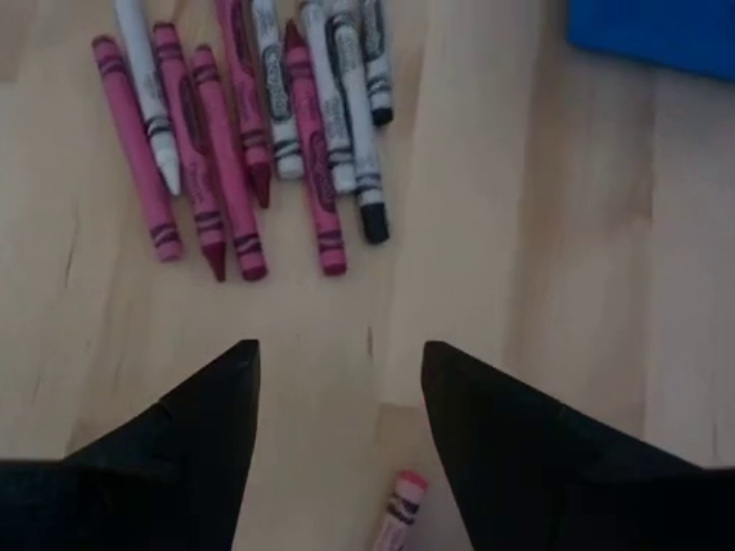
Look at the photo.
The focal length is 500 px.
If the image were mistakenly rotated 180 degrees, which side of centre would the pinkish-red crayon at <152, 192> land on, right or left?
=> Right
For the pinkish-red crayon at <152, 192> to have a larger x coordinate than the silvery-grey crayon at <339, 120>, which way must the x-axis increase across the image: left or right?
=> Left
